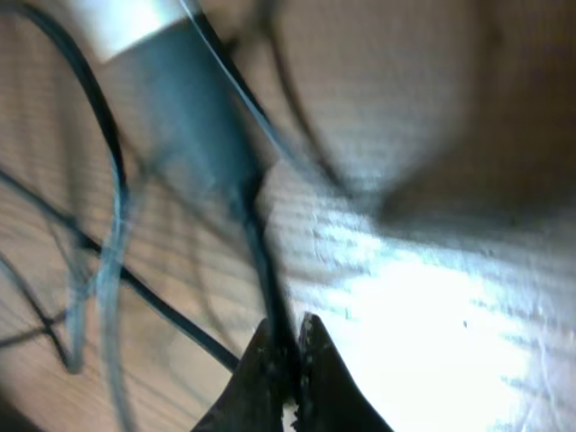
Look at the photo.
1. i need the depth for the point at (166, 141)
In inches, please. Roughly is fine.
6 inches
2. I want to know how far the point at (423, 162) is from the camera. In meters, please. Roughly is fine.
0.11 meters
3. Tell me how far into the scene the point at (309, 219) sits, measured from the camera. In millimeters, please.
132 millimeters
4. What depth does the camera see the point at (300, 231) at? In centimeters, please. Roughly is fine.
14 centimeters
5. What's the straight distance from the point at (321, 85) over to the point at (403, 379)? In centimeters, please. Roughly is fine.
10 centimeters
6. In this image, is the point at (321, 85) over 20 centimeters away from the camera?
no
